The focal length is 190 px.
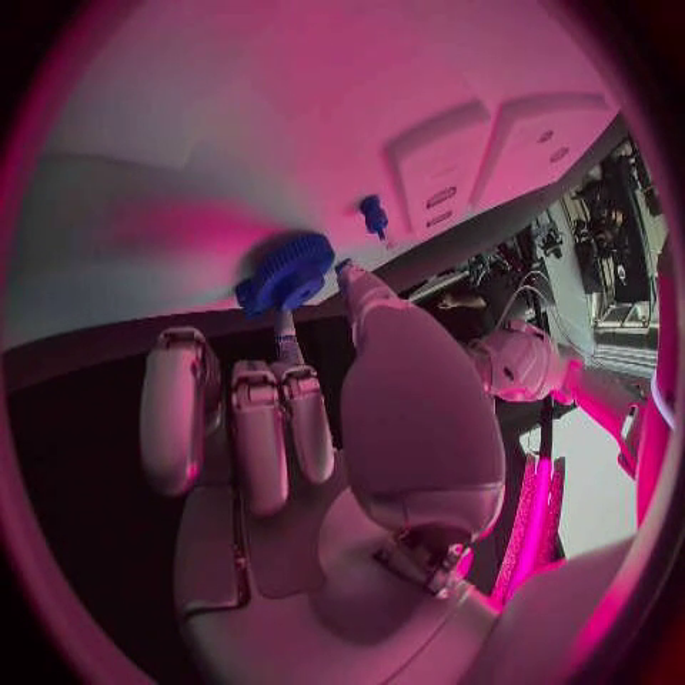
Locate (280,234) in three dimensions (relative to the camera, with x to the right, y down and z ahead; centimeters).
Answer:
(-3.3, -5.1, 10.5)

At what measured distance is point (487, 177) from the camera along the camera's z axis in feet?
0.32

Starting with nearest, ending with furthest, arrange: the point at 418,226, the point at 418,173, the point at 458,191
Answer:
1. the point at 418,173
2. the point at 458,191
3. the point at 418,226

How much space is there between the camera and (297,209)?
0.09m

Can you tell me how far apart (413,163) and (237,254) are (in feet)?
0.34

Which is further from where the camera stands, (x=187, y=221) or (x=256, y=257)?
(x=256, y=257)

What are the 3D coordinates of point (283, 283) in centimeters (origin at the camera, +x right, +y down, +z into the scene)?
(-3.5, -3.1, 12.3)

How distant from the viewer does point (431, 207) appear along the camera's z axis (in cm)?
12.1

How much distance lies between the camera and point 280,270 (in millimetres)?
114

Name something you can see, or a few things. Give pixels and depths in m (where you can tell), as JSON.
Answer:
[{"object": "board", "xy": [216, 129]}, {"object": "gear", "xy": [286, 276], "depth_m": 0.120}]

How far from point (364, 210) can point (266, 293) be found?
3.02 inches

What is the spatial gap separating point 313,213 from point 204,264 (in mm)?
67

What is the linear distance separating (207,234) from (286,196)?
41 millimetres

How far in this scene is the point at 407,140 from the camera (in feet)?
0.21

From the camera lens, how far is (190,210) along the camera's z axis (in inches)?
2.26

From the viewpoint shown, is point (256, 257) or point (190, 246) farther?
point (256, 257)

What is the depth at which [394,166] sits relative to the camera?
78mm

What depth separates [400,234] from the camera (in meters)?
0.17
